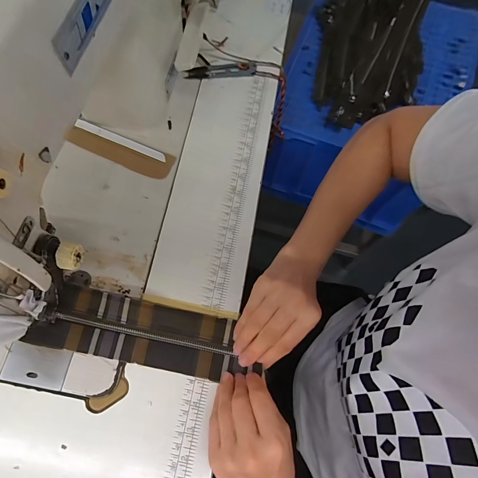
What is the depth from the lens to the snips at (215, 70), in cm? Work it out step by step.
Edge pixels: (183, 73), (256, 68)
Physical size across the line of sight: about 10.5 cm
Size in pixels = sqrt((256 - 183)^2 + (73 - 68)^2) = 73 px
Focal length: about 310 px
Distance from the camera = focal length * physical size / size in pixels = 310 * 10.5 / 73 = 44.6 cm
